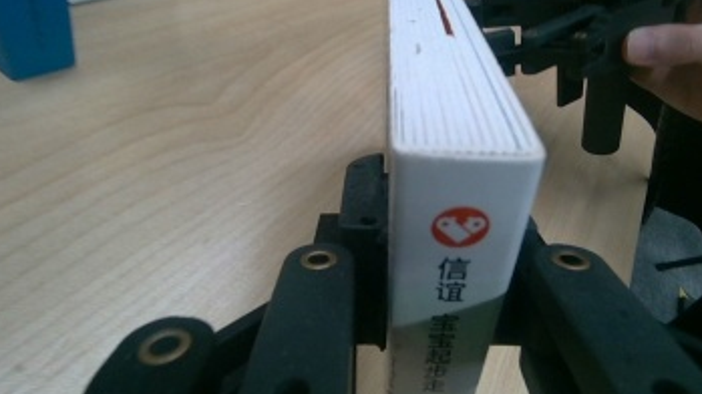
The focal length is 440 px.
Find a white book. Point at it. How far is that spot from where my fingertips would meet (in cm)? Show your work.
Where the fingertips would meet: at (410, 195), depth ≈ 11.4 cm
White book: at (465, 161), depth ≈ 5.5 cm
Forward = object depth - fingertip depth = 5.5 - 11.4 = -5.9 cm
Right of the fingertips ≈ 0.2 cm
Down from the fingertips ≈ -0.8 cm
Total distance = sqrt(forward^2 + right^2 + down^2) = sqrt((-5.9)^2 + 0.2^2 + (-0.8)^2) = 6.0 cm
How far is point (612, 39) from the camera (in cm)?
20.9
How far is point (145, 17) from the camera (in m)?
0.253
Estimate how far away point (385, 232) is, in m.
0.081
